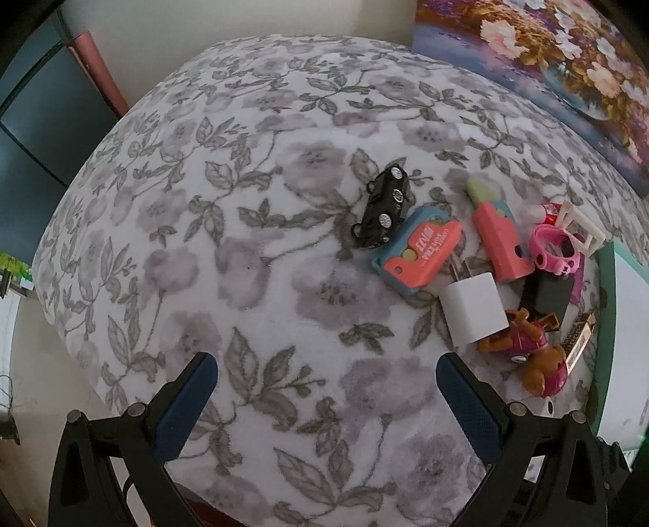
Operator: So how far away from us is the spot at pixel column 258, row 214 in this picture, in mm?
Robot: 216
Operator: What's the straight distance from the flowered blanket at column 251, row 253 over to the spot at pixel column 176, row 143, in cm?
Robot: 21.8
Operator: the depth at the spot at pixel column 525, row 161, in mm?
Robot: 222
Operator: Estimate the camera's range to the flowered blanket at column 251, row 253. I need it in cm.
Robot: 20.3
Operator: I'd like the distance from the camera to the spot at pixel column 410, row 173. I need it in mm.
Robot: 221
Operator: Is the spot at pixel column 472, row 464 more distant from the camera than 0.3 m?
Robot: nope
